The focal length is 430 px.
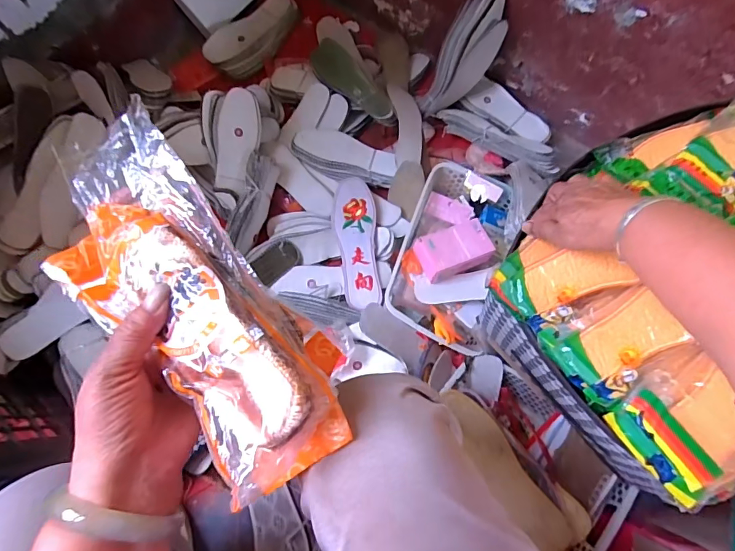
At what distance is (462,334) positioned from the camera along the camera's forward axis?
0.682 meters

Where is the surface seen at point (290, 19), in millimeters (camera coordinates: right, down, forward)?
(-172, -573, 964)

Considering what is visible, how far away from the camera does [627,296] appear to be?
16.76 inches

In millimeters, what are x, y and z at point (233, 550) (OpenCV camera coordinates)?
(-210, 432, 674)

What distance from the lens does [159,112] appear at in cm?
79.2

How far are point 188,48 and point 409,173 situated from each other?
2.033 ft

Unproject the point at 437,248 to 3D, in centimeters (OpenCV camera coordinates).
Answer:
(11.0, -4.2, 67.3)

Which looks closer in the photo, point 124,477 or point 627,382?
point 124,477

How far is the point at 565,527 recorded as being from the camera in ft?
1.994

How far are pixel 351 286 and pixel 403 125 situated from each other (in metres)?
0.327

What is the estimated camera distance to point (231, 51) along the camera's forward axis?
0.923 metres

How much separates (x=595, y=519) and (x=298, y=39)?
1.071m

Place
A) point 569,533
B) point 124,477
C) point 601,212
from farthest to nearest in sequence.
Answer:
1. point 569,533
2. point 601,212
3. point 124,477

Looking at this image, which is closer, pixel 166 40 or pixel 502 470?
pixel 502 470

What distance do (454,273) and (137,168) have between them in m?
0.497

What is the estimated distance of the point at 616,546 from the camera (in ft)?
1.973

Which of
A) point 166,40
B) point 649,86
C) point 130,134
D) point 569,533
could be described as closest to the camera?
point 130,134

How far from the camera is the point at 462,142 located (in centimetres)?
88.1

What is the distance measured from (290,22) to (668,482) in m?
1.047

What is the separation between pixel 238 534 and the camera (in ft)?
2.233

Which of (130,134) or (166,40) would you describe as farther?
(166,40)

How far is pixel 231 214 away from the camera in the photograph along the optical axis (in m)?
0.757

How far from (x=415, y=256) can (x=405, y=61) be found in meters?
0.483
